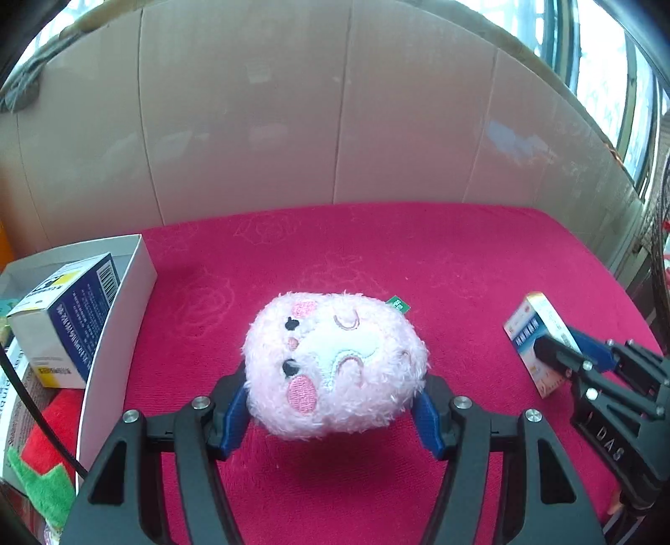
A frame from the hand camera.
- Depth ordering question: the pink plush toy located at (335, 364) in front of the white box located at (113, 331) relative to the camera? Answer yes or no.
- Yes.
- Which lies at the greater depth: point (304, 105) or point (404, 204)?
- Point (404, 204).
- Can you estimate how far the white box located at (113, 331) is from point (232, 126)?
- Approx. 7.7 in.
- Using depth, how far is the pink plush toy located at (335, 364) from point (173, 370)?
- Approx. 4.3 in.
